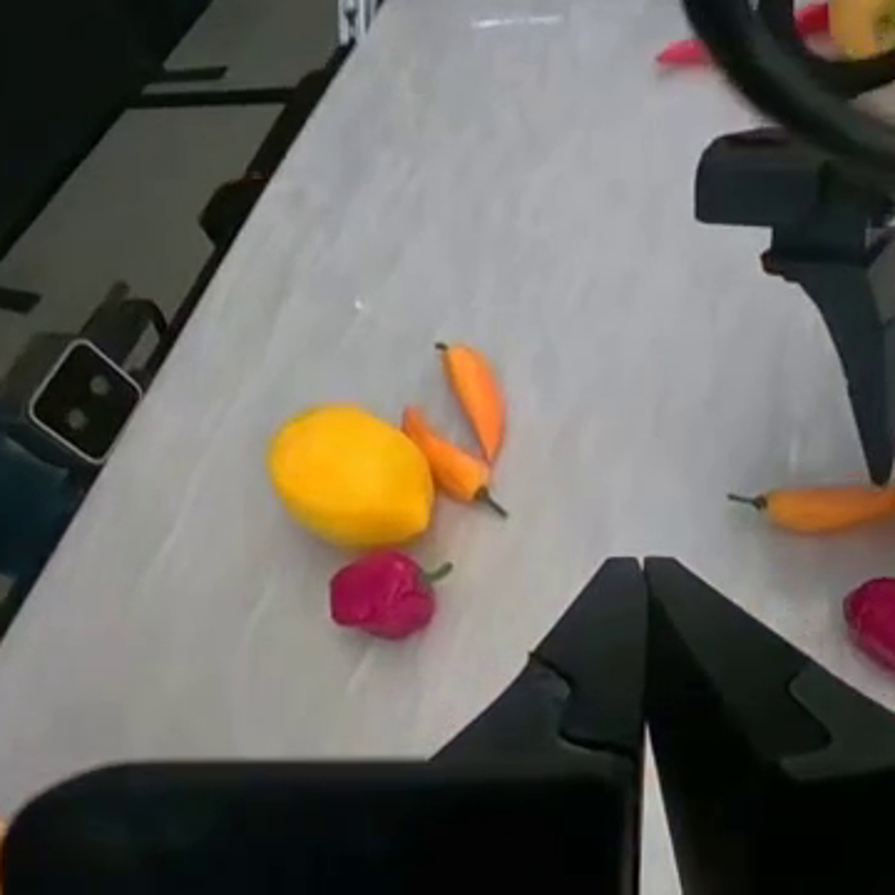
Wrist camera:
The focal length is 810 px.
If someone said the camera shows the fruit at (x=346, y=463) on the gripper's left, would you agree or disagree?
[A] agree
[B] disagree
A
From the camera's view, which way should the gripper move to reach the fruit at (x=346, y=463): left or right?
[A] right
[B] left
B
